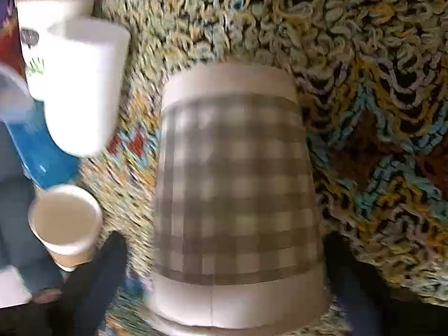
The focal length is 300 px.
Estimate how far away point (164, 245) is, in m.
0.083
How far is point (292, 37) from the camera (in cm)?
12.2
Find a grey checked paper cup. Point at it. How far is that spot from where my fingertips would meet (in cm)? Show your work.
Where the fingertips would meet: at (222, 234), depth ≈ 13.1 cm
Grey checked paper cup: at (237, 199), depth ≈ 7.9 cm
Forward = object depth − fingertip depth = 7.9 − 13.1 = -5.2 cm
Right of the fingertips ≈ 0.4 cm
Down from the fingertips ≈ -2.3 cm
Distance = √(forward² + right² + down²) = √((-5.2)² + 0.4² + (-2.3)²) = 5.7 cm
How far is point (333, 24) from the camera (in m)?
0.108
